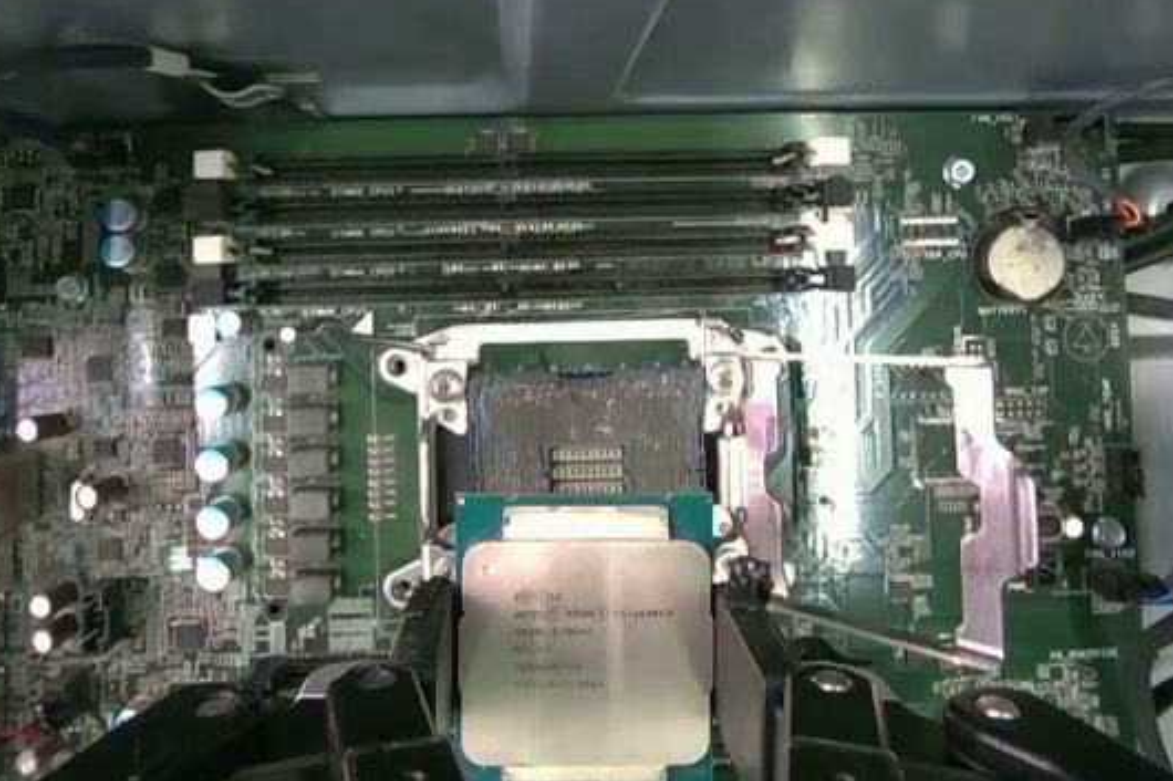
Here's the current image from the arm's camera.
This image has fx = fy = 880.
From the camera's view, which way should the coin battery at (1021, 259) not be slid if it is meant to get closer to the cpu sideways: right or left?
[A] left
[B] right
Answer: B
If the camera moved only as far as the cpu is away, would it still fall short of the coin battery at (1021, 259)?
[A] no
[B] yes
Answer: B
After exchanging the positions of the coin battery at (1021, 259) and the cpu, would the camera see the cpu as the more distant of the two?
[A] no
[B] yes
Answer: B
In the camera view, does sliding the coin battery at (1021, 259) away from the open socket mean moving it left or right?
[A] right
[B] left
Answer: A
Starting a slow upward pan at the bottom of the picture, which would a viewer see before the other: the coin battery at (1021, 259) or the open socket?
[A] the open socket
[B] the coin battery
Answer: A
